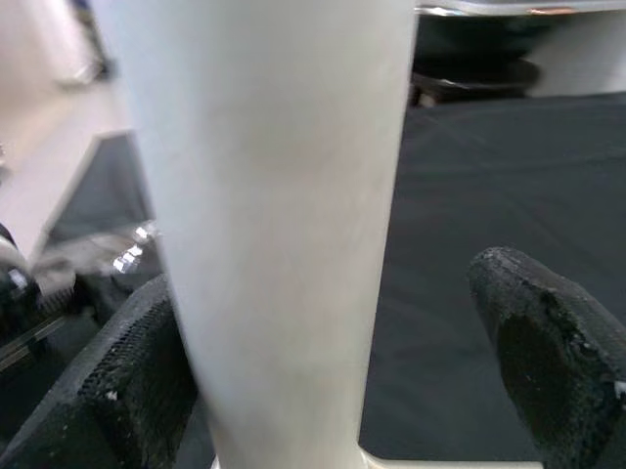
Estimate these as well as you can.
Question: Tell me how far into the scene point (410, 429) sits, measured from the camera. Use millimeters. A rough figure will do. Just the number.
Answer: 172

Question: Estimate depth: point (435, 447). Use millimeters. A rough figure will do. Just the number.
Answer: 164

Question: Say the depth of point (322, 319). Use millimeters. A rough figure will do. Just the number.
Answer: 61

